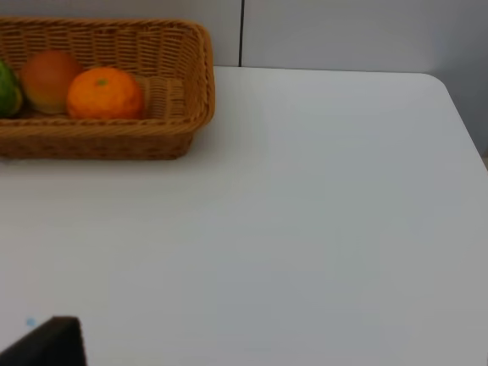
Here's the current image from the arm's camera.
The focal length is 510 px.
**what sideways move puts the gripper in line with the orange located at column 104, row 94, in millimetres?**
164 millimetres to the left

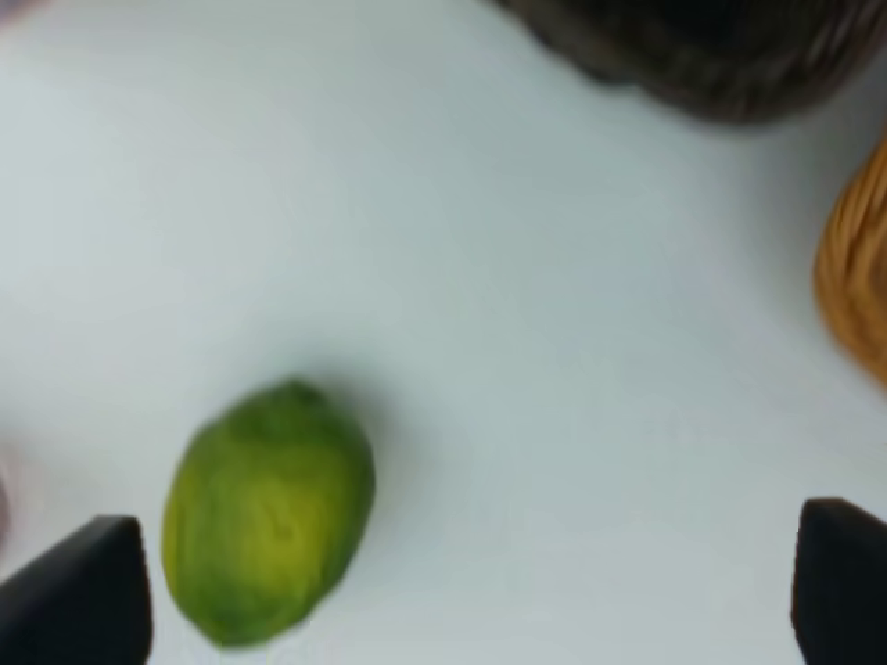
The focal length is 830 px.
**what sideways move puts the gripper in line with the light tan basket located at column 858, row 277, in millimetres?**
111 millimetres to the right

